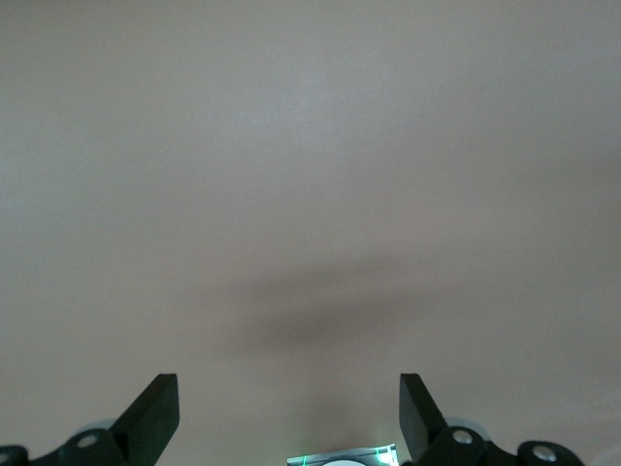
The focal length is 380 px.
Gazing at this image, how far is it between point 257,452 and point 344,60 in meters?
0.668

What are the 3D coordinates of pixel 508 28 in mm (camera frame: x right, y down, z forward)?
(281, -299, 535)

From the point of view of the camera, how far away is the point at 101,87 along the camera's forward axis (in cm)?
56.2

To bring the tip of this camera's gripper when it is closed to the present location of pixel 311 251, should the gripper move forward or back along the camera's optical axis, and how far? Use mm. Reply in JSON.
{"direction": "forward", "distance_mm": 434}

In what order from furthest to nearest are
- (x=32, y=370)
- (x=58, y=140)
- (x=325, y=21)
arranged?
(x=32, y=370), (x=58, y=140), (x=325, y=21)

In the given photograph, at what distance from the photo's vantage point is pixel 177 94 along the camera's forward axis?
56.2 centimetres

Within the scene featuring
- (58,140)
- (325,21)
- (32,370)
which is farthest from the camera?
(32,370)

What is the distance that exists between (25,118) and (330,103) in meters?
0.468

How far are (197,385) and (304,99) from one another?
503mm

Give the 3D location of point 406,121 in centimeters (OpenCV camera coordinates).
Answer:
(13.8, -17.2, 56.1)

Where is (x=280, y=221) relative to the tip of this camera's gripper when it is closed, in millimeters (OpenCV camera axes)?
(-41, -86, 427)

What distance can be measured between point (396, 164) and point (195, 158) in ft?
1.010

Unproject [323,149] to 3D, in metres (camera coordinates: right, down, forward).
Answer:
(0.015, -0.134, 0.571)

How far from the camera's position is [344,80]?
0.553 meters

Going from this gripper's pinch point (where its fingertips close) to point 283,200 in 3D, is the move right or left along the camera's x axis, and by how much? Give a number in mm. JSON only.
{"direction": "left", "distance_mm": 36}

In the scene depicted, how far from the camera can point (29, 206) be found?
597 millimetres

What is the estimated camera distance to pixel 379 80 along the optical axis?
0.552 m

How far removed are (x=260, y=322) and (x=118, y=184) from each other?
314 millimetres

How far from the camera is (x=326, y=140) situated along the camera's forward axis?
0.568m

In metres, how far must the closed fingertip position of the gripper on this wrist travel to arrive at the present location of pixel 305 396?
0.522

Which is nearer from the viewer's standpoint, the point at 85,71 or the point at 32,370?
the point at 85,71

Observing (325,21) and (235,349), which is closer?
(325,21)

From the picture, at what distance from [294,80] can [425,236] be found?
0.310 m

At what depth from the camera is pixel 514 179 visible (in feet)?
1.873

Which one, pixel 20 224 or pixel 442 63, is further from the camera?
pixel 20 224

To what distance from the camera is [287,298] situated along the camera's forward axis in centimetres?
61.2

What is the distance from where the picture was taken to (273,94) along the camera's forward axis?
559mm
